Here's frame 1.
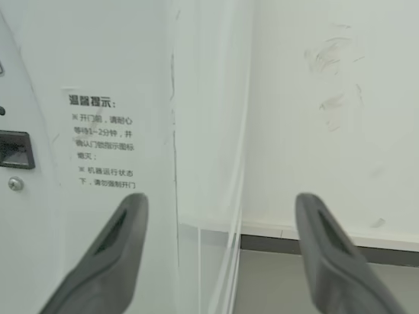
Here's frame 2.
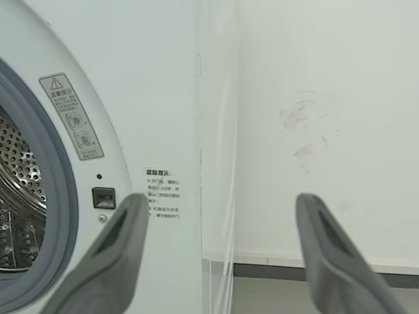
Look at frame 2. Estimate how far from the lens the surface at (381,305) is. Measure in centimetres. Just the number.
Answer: 7.2
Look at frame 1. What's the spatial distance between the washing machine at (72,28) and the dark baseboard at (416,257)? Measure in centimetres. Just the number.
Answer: 89.9
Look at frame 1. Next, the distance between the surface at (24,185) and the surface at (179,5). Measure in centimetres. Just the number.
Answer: 14.2
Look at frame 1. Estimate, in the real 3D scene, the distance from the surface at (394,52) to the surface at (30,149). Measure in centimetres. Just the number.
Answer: 70.5
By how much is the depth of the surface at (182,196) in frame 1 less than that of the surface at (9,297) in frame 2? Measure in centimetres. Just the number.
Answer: 22.8
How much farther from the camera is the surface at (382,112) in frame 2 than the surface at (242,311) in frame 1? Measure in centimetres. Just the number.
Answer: 15.8
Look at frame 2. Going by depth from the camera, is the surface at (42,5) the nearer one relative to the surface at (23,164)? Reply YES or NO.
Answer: YES
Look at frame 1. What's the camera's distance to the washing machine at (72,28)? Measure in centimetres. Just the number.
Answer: 16.6
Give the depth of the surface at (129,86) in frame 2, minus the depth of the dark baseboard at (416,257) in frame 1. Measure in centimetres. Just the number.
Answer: -51.6
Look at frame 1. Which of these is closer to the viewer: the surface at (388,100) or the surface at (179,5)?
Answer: surface at (179,5)
